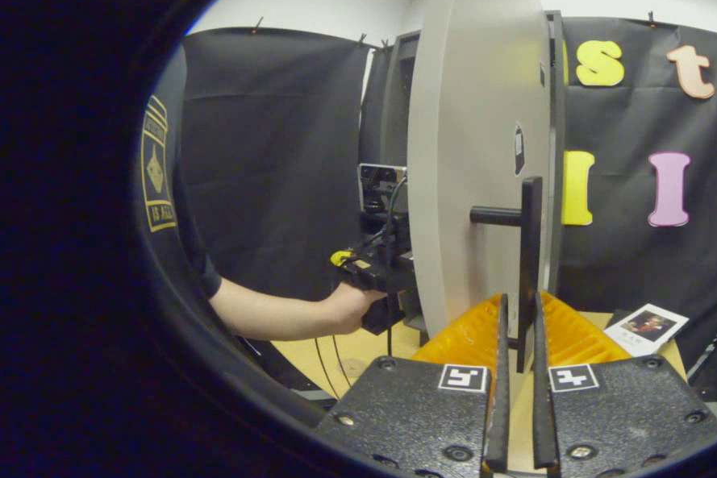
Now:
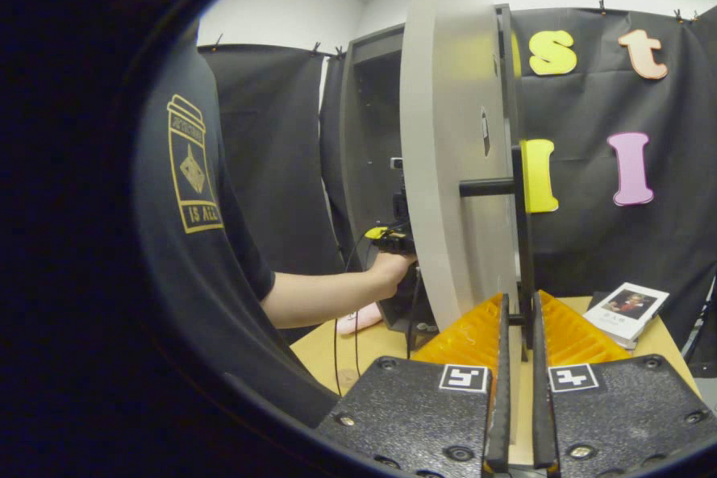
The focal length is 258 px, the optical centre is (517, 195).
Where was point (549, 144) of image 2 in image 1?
[590, 157]
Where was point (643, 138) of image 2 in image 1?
[684, 159]
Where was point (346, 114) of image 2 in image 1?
[389, 111]
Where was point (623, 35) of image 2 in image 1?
[672, 50]
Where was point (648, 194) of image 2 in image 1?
[683, 217]
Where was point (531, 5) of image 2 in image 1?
[580, 13]
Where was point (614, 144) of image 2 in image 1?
[655, 163]
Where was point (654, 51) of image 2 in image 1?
[702, 69]
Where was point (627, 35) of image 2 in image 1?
[676, 51]
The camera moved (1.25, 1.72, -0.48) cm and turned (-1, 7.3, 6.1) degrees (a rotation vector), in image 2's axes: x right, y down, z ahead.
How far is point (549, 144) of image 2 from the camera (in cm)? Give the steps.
In image 1: (590, 157)
Lens distortion: too large to triangulate
Depth ≈ 88.8 cm
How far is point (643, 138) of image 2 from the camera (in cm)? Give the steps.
In image 1: (684, 159)
Lens distortion: too large to triangulate
Depth ≈ 80.6 cm
